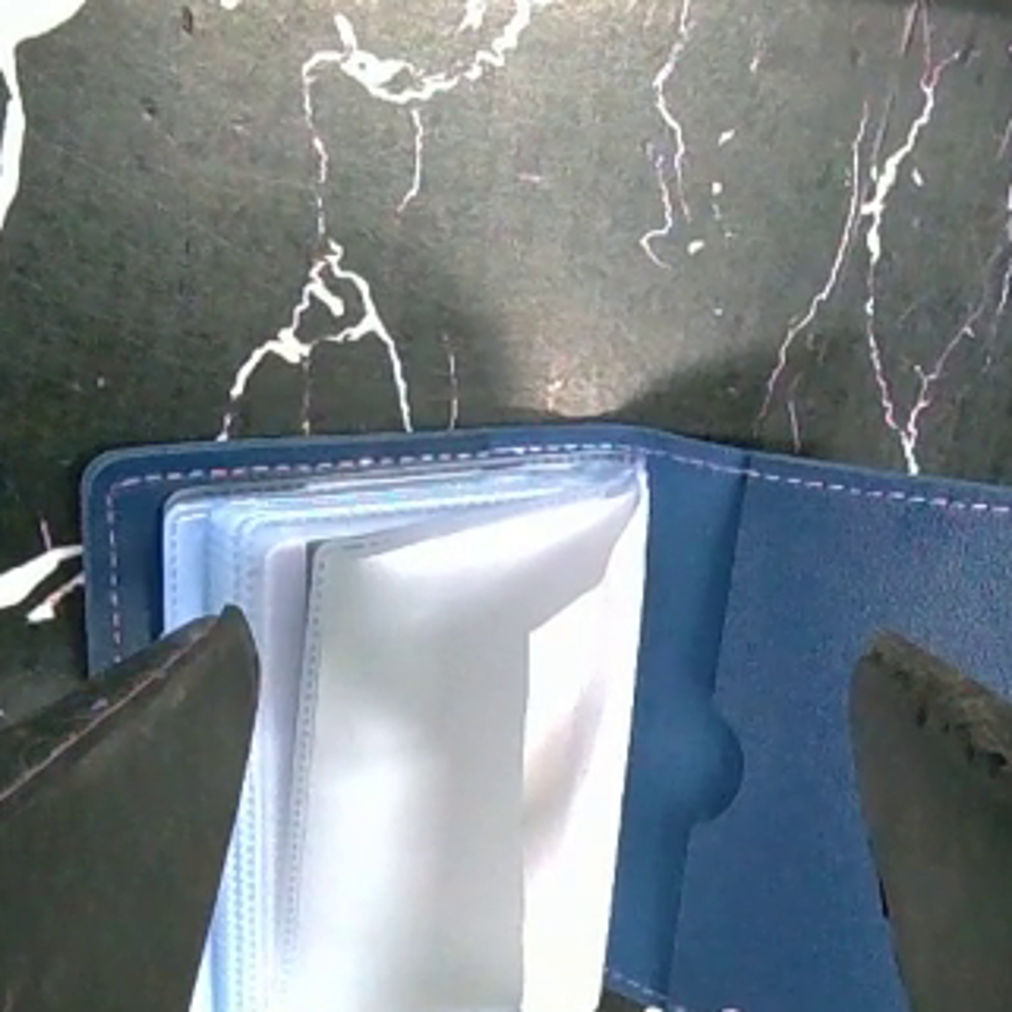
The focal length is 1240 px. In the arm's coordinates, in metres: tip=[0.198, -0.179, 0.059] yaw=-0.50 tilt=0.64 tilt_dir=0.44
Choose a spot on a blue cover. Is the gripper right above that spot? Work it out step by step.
Blue cover: at (748, 918)
Where the gripper would land: (463, 564)
Error right in the image ≈ 0.043 m
Error up in the image ≈ -0.066 m
Image right, in the arm's axes = (cos(yaw), sin(yaw)) = (cos(-0.50), sin(-0.50)) = (0.878, -0.479)
Image up, in the arm's axes = (-sin(yaw), cos(yaw)) = (0.479, 0.878)
Move = error right × image right + error up × image up = 0.043 × (0.878, -0.479) + (-0.066) × (0.479, 0.878) = (0.006, -0.079) m
Target = tip + move = (0.198, -0.179) + (0.006, -0.079) = (0.204, -0.258) m
Distance to move = √(0.006² + (-0.079)²) = 0.079 m
Lined up (within 0.02 m)? 0.079 ≥ 0.02, so no
